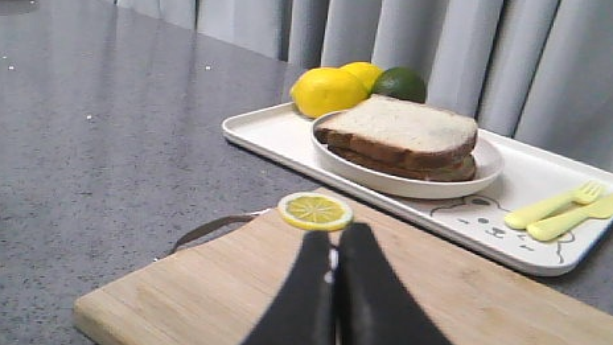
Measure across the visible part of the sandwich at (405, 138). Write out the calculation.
Physical size: about 14.8 cm
Edges: (321, 121), (472, 153)
Apparent size = sqrt((472 - 321)^2 + (153 - 121)^2) = 154 px
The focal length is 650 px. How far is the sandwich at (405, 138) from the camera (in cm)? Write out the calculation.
Depth = focal length * physical size / apparent size = 650 * 14.8 / 154 = 62.5 cm
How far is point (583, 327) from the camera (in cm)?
41.1
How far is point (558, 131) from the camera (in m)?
0.805
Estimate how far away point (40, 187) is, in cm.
52.8
